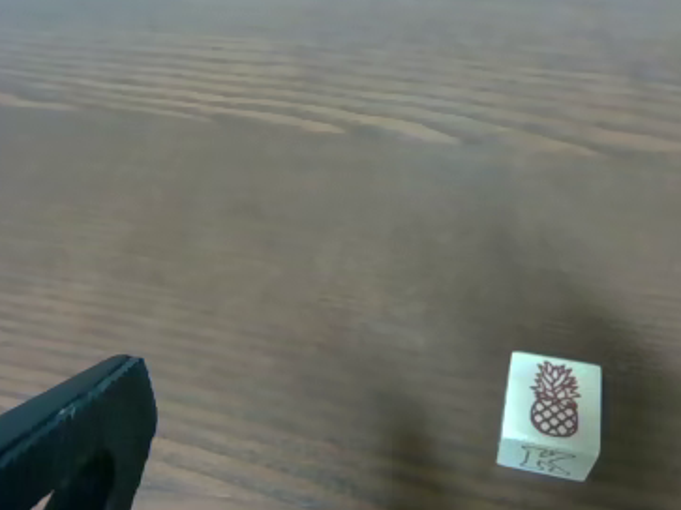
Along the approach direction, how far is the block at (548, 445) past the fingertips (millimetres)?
61mm

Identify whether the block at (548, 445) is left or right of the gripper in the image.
right

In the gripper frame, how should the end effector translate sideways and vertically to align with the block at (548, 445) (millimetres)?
38mm right / 85mm down

